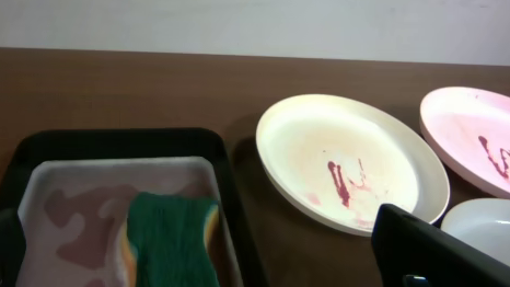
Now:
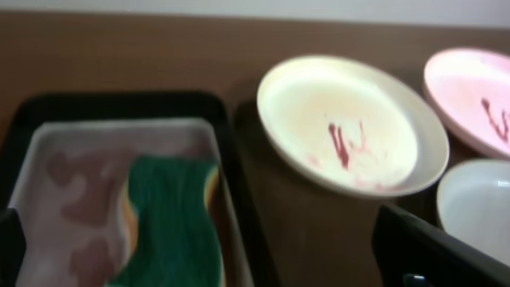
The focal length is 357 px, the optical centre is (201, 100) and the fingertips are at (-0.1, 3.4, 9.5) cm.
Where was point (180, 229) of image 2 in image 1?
[179, 270]
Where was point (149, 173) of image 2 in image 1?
[148, 212]
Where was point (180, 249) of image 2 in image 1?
out of view
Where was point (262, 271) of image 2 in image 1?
out of view
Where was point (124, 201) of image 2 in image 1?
[122, 240]
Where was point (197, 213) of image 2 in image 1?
[197, 253]
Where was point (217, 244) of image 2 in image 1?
[217, 286]
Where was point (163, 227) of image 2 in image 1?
[162, 268]
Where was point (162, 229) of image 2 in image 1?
[161, 271]
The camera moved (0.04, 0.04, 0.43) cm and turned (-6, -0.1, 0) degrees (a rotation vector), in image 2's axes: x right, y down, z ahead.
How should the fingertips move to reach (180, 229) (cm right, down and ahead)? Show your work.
In image 1: (179, 270)
Lens distortion: small
Without the rotation = (179, 270) rotated by (6, 0.1, 0) degrees = (181, 226)
Parallax in y = 226 - 229 = -3 px, too small to triangulate
Depth: about 23.7 cm
Right of the camera = (x - centre x) * depth / focal length = (180 - 201) * 23.7 / 357 = -1.4 cm
Down from the camera = (y - centre y) * depth / focal length = (229 - 100) * 23.7 / 357 = 8.6 cm
Offset = (right, down, depth) - fingertips = (-1.4, 8.6, 23.7) - (-0.1, 3.4, 9.5) = (-1.3, 5.2, 14.2) cm
If I closed now, would that point be between the fingertips? no
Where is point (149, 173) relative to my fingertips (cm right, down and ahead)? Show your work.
In image 1: (148, 212)
Lens distortion: small
Without the rotation = (148, 212) rotated by (6, 0.1, 0) degrees = (150, 172)
Parallax in x = 150 - 149 = 1 px, too small to triangulate
Depth: about 27.4 cm
Right of the camera = (x - centre x) * depth / focal length = (149 - 201) * 27.4 / 357 = -4.0 cm
Down from the camera = (y - centre y) * depth / focal length = (173 - 100) * 27.4 / 357 = 5.6 cm
Offset = (right, down, depth) - fingertips = (-4.0, 5.6, 27.4) - (-0.1, 3.4, 9.5) = (-3.9, 2.2, 17.9) cm
If I closed now, would that point be between the fingertips? no
